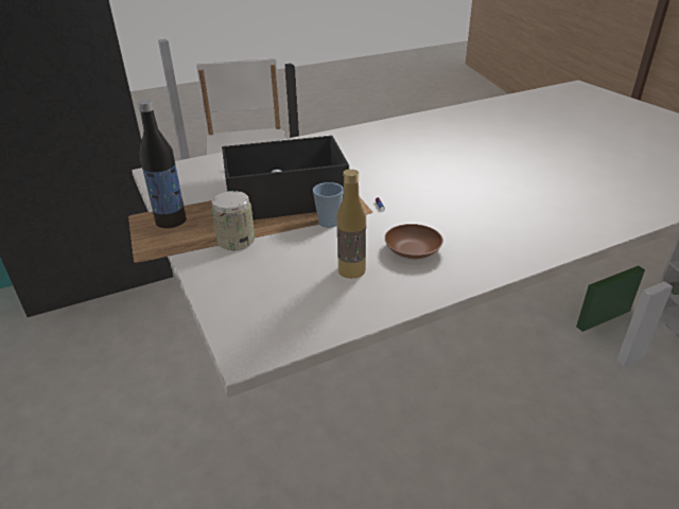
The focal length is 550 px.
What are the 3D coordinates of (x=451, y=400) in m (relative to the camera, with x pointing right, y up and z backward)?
(0.422, -0.550, -2.059)

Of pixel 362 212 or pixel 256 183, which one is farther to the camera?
pixel 256 183

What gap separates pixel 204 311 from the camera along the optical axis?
1.071 m

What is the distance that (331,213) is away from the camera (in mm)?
1295

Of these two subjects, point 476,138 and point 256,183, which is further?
point 476,138

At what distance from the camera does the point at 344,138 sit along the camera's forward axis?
1789 mm

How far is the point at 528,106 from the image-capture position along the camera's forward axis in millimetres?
2011

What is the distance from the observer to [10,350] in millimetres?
2324

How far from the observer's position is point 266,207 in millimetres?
1347

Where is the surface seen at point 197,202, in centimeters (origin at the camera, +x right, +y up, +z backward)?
(-37.5, 13.9, -144.4)

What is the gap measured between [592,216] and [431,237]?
427mm

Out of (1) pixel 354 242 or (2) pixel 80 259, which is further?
(2) pixel 80 259

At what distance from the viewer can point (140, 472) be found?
5.995 ft

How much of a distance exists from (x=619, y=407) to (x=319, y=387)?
3.657 ft

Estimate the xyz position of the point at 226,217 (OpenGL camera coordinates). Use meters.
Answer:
(-0.247, 0.080, -1.191)

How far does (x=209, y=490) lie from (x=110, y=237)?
1.269m

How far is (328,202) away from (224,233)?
24.9cm

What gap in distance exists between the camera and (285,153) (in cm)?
148.7

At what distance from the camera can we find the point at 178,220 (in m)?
1.334

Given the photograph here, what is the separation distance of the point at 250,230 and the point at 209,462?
1.005 m

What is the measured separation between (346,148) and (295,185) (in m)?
0.438

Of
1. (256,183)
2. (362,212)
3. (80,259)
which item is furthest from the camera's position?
(80,259)

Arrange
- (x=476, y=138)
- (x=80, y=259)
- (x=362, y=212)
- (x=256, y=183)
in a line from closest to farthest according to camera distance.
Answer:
(x=362, y=212) < (x=256, y=183) < (x=476, y=138) < (x=80, y=259)
